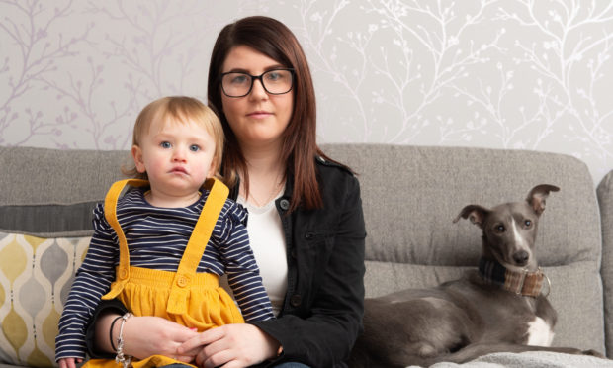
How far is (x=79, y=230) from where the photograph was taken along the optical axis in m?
1.80

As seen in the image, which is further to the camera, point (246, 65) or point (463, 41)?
point (463, 41)

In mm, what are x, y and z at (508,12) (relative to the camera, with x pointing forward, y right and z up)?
(2283, 805, 683)

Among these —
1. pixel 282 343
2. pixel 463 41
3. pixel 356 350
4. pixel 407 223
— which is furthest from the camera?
pixel 463 41

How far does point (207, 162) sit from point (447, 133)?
4.14ft

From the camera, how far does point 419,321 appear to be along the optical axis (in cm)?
167

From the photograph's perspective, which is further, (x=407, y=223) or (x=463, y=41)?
(x=463, y=41)

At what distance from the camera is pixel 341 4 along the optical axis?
7.72ft

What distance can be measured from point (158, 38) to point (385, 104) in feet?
3.27

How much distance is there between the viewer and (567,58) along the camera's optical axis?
2.28 metres

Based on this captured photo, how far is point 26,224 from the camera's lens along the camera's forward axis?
1833 millimetres

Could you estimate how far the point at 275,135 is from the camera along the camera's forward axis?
1520 millimetres

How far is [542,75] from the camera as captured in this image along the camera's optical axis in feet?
7.52

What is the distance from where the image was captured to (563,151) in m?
2.32

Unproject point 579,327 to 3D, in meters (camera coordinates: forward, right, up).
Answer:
(1.85, 0.88, -0.46)

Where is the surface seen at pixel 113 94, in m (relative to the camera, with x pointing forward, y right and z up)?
(2.46, -0.83, 0.38)

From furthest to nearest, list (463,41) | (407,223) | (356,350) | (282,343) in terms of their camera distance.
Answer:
(463,41) > (407,223) > (356,350) > (282,343)

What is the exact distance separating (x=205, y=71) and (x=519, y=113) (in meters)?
1.31

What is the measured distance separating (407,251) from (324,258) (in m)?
0.55

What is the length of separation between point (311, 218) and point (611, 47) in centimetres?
153

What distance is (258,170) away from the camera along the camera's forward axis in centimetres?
162

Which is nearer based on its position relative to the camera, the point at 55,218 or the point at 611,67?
the point at 55,218

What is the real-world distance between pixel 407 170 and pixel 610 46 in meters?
1.01
